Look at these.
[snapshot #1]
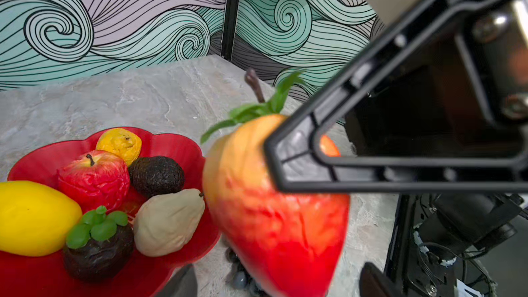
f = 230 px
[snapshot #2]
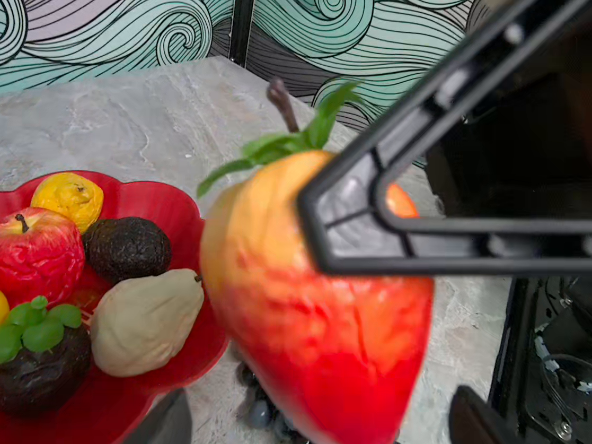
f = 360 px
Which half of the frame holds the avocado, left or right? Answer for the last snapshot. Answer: left
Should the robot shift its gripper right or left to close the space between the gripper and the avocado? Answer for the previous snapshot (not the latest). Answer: left
